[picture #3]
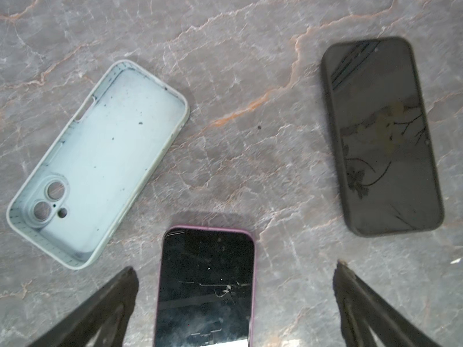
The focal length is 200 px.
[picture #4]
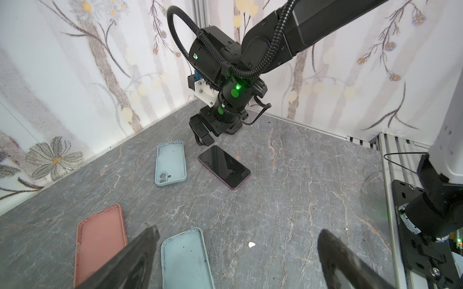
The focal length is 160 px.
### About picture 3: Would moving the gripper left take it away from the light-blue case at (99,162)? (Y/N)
N.

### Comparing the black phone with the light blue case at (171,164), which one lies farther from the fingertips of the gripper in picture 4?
light blue case

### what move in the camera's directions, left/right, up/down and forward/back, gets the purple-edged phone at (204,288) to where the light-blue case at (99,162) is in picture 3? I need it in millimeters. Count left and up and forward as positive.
[88, 89, 14]

